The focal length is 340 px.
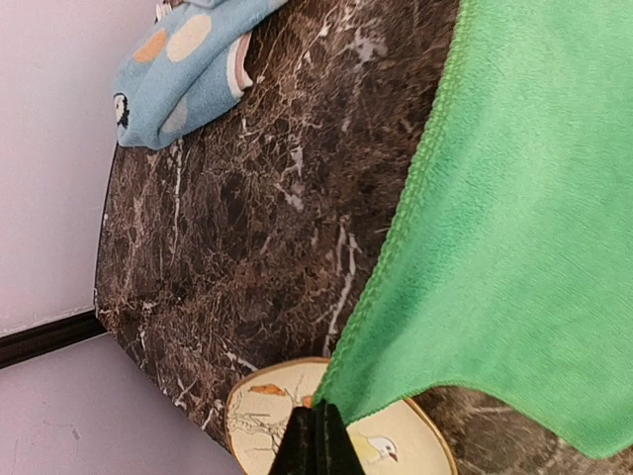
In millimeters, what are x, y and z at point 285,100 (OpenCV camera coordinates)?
(-16, -99, 229)

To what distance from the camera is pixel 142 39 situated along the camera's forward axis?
0.265 m

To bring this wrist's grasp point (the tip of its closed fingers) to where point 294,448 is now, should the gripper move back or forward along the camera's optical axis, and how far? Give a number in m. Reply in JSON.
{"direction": "back", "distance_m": 0.026}

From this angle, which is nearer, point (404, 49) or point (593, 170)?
point (593, 170)

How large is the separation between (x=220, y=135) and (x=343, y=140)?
0.107 m

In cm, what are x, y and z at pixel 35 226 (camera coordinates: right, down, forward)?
(-32.0, -1.5, 30.8)

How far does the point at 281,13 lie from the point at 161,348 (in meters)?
0.346

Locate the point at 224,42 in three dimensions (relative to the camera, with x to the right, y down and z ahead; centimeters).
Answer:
(-6.0, -14.0, 20.9)

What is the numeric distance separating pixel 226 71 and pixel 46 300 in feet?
1.285

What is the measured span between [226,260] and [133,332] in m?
0.195

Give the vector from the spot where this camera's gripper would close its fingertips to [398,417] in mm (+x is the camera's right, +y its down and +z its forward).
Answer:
(57, 63, 105)

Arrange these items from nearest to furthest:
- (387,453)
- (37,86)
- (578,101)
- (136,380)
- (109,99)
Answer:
(578,101) → (387,453) → (37,86) → (109,99) → (136,380)

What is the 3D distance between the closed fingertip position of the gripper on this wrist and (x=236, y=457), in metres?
0.241

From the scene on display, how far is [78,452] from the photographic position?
270mm

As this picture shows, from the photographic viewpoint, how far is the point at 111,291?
1.229 ft

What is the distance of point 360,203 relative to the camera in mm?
214

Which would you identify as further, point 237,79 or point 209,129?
point 209,129

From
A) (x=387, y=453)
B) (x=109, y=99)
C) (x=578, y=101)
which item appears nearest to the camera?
(x=578, y=101)

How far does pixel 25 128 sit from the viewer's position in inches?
9.72

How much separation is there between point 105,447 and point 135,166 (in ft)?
1.063

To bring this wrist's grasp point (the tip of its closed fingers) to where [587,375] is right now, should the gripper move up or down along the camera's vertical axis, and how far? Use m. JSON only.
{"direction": "down", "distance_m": 0.027}

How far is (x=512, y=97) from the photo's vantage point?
0.123 metres

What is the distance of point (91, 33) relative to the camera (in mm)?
254

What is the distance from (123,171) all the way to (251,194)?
0.606 ft

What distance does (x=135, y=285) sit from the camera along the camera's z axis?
1.128 ft

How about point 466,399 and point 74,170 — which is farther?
point 74,170

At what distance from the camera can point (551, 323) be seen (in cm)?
14.9
